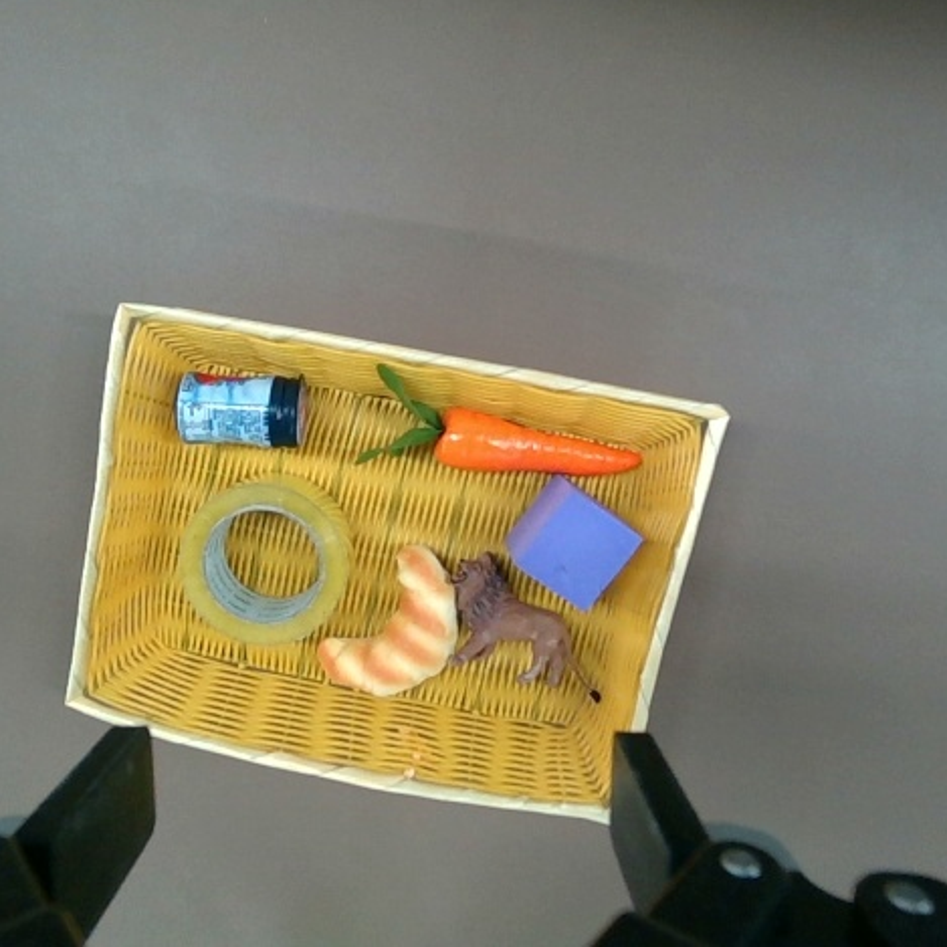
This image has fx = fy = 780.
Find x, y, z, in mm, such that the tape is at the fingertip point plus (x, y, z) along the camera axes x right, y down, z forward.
-123, 42, 370

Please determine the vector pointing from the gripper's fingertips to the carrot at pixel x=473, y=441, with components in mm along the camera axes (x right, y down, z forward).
32, -76, 352

